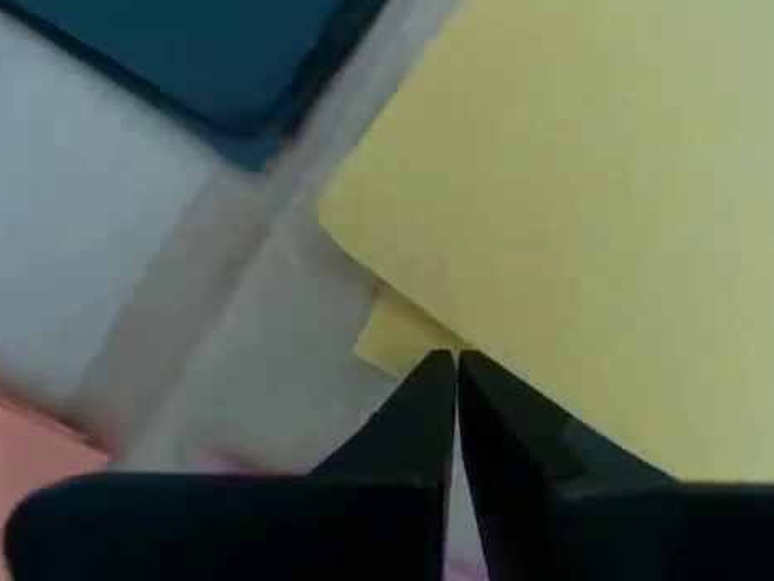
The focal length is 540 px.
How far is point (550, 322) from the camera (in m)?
0.12
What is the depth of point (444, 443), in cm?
6.9
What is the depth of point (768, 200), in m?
0.13
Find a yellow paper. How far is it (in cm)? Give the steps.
Location: (403, 334)
Edge pixels: (383, 369), (425, 313)
Span in pixels = sqrt((425 - 383)**2 + (369 - 313)**2) = 70 px
Real span ~ 1.5 cm
Depth = focal length * real span / span in pixels = 540 * 1.5 / 70 = 11.6 cm
